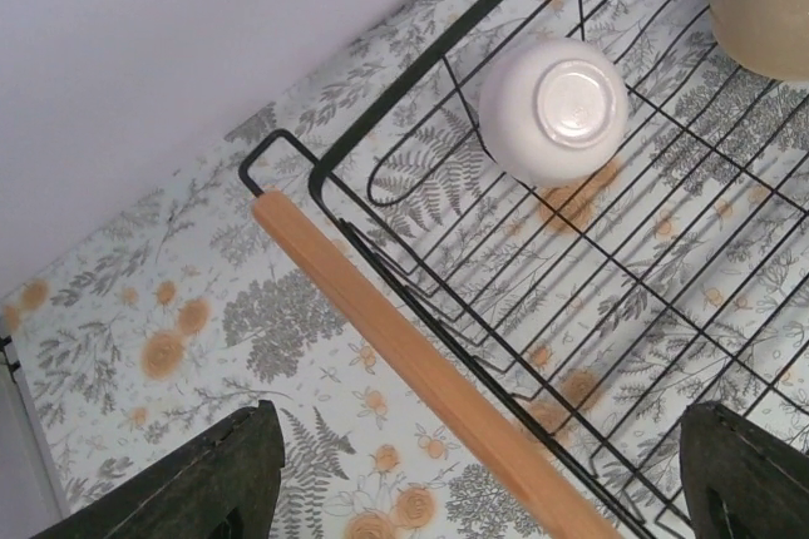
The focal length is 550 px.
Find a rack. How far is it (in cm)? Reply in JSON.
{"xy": [765, 263], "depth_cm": 39.6}
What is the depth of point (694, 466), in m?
0.088
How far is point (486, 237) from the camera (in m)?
0.442
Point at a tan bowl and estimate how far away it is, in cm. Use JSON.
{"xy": [799, 0], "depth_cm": 35.8}
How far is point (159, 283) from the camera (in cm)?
48.8
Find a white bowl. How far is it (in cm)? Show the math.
Location: (552, 112)
Endpoints: (478, 112), (626, 112)
Size in the image = 626 - 478 = 148 px
Physical size ~ 10.4 cm
Distance = focal length * physical size / size in the image = 550 * 10.4 / 148 = 38.6 cm
